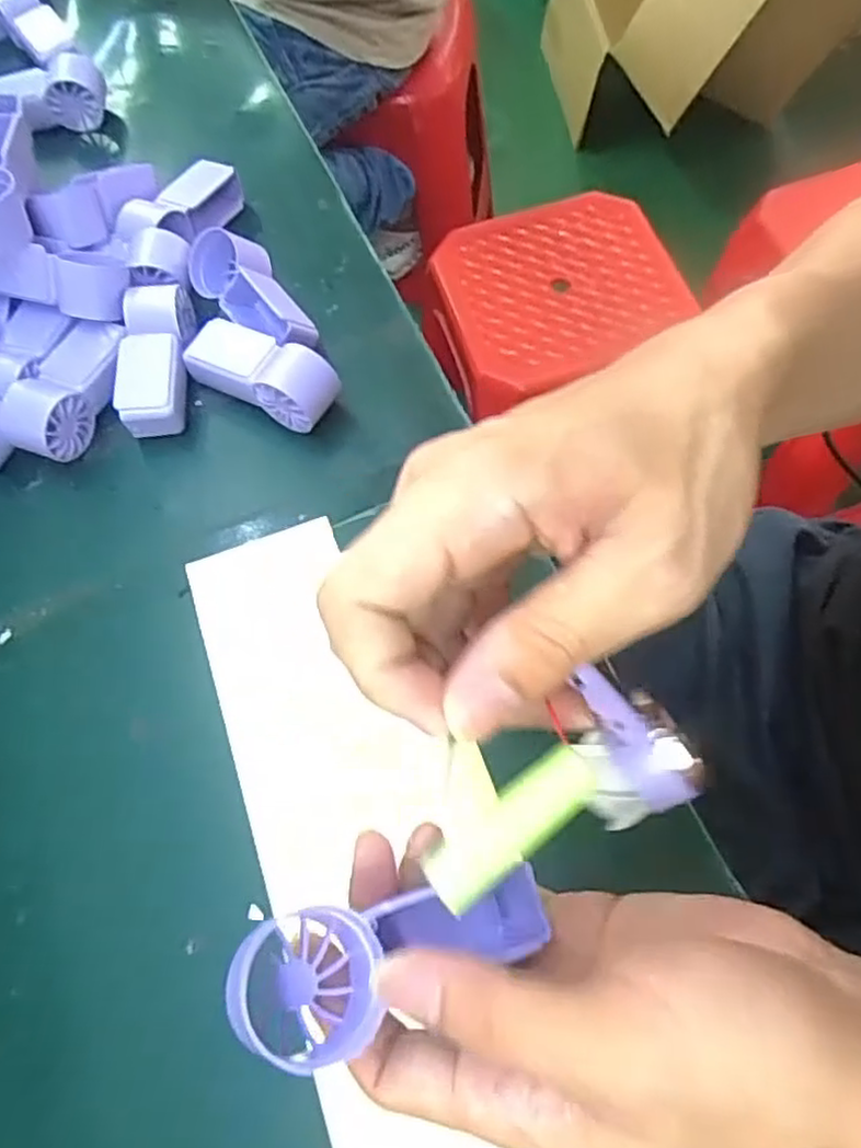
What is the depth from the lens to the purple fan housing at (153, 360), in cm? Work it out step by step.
Edges: (162, 285), (146, 438)
Real span across the view ~ 9.0 cm
Span in pixels = sqrt((162 - 146)**2 + (438 - 285)**2) = 154 px
Focal length ~ 750 px
Depth = focal length * real span / span in pixels = 750 * 9.0 / 154 = 43.8 cm
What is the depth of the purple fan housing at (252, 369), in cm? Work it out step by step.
Edges: (196, 335), (331, 406)
Real span across the view ~ 8.8 cm
Span in pixels = sqrt((331 - 196)**2 + (406 - 335)**2) = 153 px
Depth = focal length * real span / span in pixels = 750 * 8.8 / 153 = 43.1 cm
